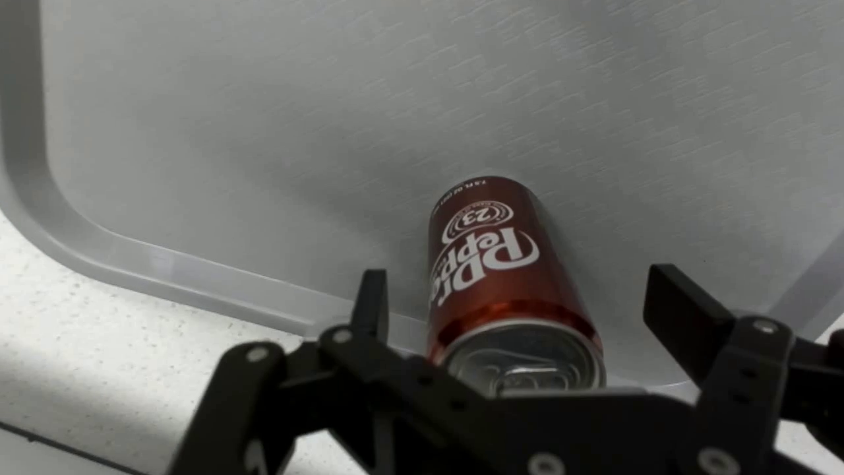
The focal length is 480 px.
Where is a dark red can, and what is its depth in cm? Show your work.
Position in the image: (488, 270)
Edge pixels: (429, 290), (571, 280)
Size in the image = sqrt((571 - 429)^2 + (290 - 280)^2) = 142 px
True size ≈ 4.9 cm
Depth = focal length * true size / size in the image = 480 * 4.9 / 142 = 16.6 cm
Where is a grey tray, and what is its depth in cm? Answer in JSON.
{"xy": [263, 132], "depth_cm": 21.9}
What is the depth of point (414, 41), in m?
0.20
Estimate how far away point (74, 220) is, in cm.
24.0
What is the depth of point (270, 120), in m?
0.22
